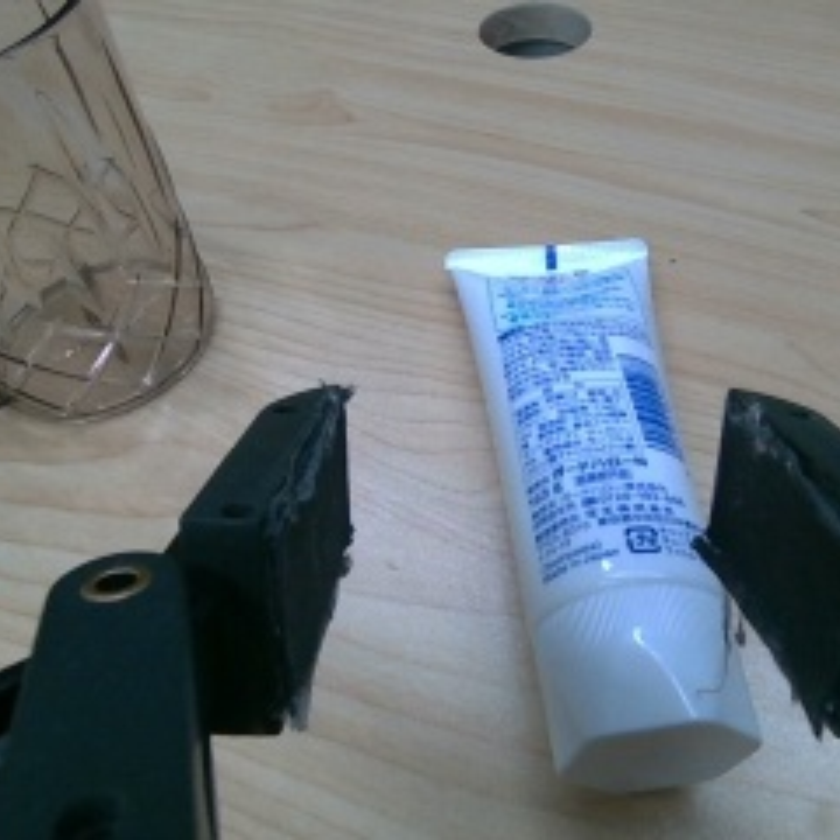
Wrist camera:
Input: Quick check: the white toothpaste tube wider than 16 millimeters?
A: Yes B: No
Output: A
